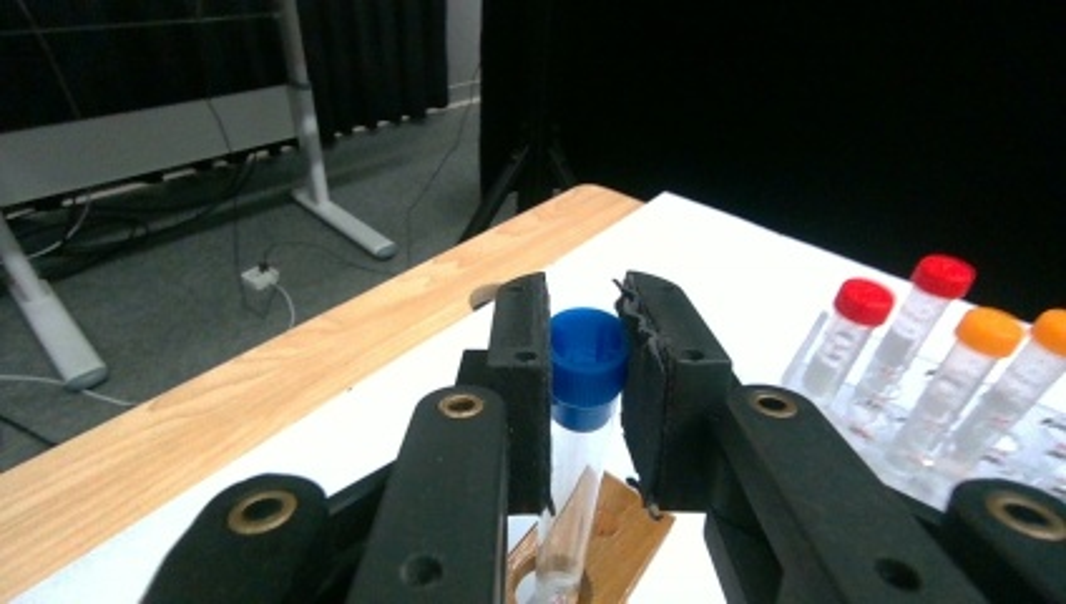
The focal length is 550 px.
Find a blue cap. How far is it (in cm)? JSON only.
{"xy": [589, 346], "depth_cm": 9.2}
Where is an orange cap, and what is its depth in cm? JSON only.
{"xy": [989, 333], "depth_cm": 21.9}
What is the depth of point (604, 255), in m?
0.471
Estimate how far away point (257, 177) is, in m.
1.886
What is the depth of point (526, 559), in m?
0.161
